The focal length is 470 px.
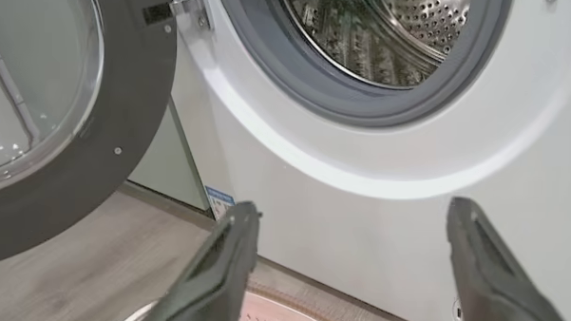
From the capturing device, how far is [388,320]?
25.41 inches

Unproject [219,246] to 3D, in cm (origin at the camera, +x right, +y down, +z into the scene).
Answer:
(-1.2, 1.7, 9.2)

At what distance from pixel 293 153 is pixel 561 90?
0.328 meters

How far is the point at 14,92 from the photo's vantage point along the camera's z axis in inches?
18.45

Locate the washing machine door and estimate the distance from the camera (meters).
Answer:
(122, 80), 0.520 meters

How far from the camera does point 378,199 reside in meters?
0.516

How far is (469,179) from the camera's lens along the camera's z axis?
423 mm

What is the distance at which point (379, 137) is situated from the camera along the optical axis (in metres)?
0.493

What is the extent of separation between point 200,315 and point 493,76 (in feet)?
1.184

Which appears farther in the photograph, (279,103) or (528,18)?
(279,103)

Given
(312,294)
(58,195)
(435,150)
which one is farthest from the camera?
(312,294)

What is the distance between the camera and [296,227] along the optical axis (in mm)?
658

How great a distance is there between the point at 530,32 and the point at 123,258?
0.782 meters

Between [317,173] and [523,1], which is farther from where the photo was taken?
[317,173]

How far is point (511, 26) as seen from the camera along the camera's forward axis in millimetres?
338

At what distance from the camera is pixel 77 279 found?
2.829 ft

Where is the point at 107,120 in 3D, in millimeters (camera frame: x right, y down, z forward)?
(-190, -43, 526)

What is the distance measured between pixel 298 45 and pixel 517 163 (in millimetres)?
301
